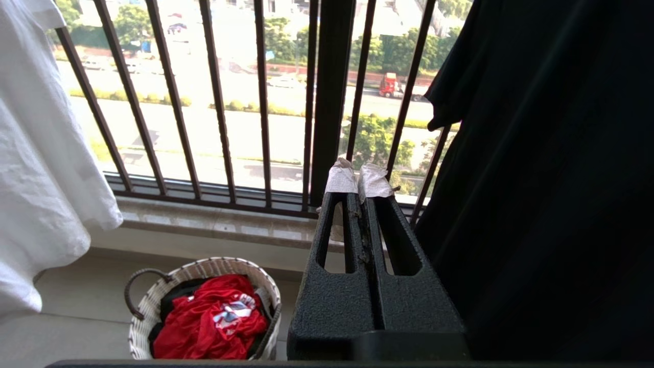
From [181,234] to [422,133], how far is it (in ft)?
3.328

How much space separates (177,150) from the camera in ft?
4.110

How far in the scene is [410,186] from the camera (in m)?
1.312

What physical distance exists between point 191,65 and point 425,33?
2.310 feet

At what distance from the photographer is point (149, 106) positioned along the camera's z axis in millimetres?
1127

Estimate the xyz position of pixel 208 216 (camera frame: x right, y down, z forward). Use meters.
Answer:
(-0.508, 0.104, 1.327)

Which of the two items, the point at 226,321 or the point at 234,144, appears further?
the point at 234,144

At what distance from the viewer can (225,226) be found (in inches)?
51.22

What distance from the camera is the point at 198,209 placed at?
4.411 ft

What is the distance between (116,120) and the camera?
1.168 meters

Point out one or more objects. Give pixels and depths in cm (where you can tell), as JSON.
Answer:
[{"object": "laundry basket", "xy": [147, 312]}, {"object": "red cloth", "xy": [209, 320], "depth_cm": 76.5}]

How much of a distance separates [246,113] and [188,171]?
0.358m

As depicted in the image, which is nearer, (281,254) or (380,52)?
(380,52)

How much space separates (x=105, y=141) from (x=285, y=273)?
2.857 ft

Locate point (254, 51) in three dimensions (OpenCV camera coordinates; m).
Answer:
(-0.238, -0.415, 0.980)

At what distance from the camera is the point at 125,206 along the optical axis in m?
1.319

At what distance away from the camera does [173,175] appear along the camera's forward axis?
1340 millimetres
